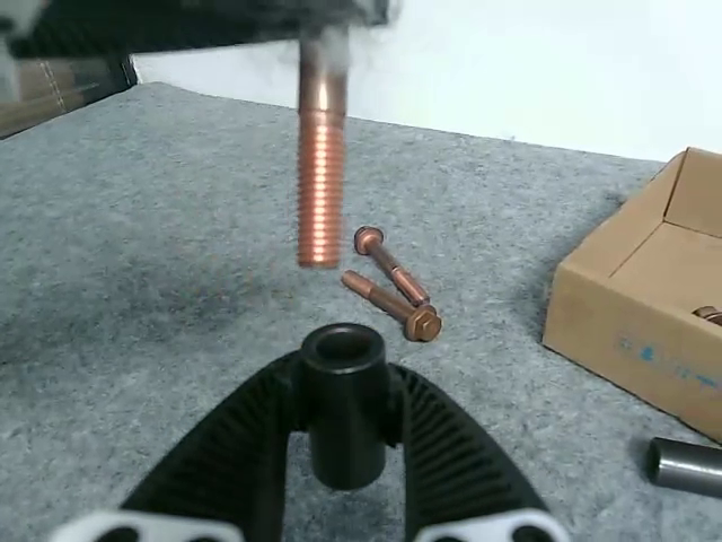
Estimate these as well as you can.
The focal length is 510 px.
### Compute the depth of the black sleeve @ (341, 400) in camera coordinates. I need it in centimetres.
10.9 centimetres

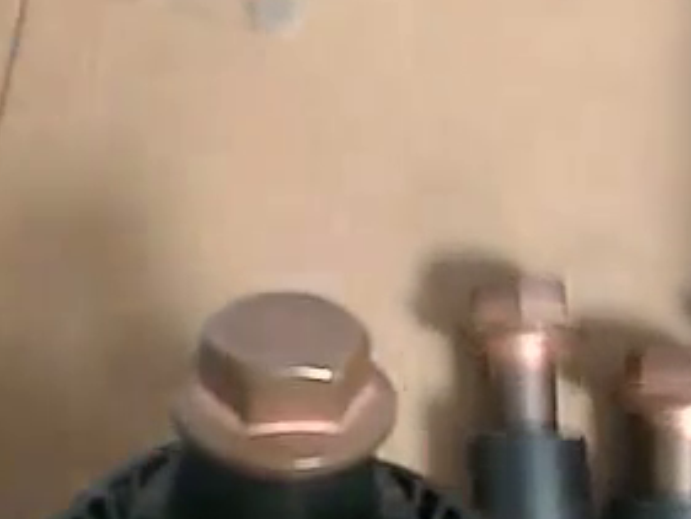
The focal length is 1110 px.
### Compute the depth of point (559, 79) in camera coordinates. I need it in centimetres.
19.5 centimetres

